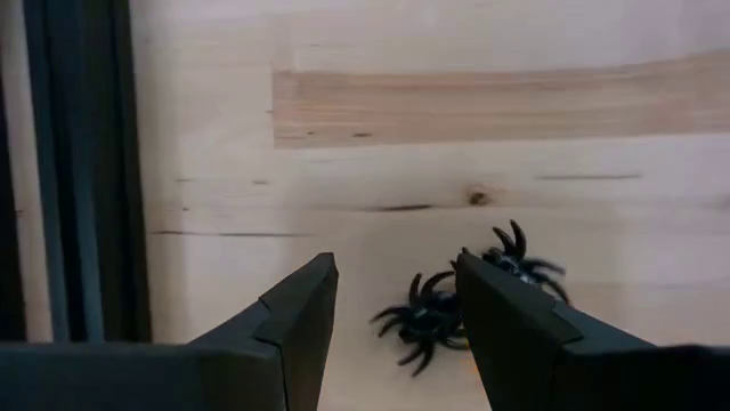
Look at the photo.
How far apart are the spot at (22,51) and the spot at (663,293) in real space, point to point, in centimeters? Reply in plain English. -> The spot at (663,293) lies at a distance from the spot at (22,51) of about 21.2 cm.
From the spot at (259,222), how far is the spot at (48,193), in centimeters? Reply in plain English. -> In the real scene, the spot at (259,222) and the spot at (48,193) are separated by 6.7 cm, point to point.
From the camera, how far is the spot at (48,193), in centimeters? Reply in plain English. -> From the lens, the spot at (48,193) is about 11.6 cm away.
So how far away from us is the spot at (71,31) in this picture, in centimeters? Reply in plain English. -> The spot at (71,31) appears at a camera distance of 11.2 cm.
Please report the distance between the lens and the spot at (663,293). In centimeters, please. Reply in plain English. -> The spot at (663,293) appears at a camera distance of 10.5 cm.
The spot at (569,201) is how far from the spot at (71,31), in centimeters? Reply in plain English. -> The vector from the spot at (71,31) to the spot at (569,201) has a length of 15.9 cm.
